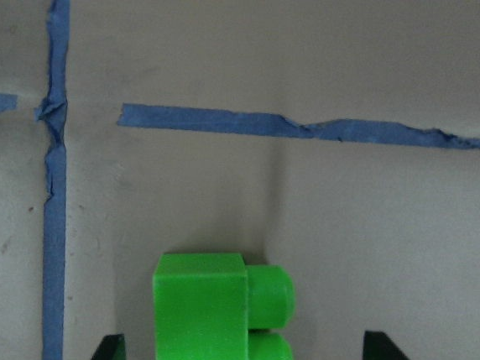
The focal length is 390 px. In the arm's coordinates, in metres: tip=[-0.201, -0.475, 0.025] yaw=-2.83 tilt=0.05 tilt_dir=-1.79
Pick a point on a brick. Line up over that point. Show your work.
Brick: pixel (204, 331)
Spot straight below the gripper: (241, 341)
Gap right in the picture ~ -0.015 m
Gap up in the picture ~ 0.006 m
Picture right, in the arm's axes = (cos(yaw), sin(yaw)) = (cos(-2.83), sin(-2.83)) = (-0.952, -0.307)
Picture up, in the arm's axes = (-sin(yaw), cos(yaw)) = (0.307, -0.952)
Move = gap right * picture right + gap up * picture up = -0.015 * (-0.952, -0.307) + 0.006 * (0.307, -0.952) = (0.016, -0.001) m
New position = tip + move = (-0.201, -0.475) + (0.016, -0.001) = (-0.185, -0.476) m
Length of the move = sqrt(0.016**2 + (-0.001)**2) = 0.016 m
Lined up already (within 0.02 m)? 0.016 < 0.02, so yes
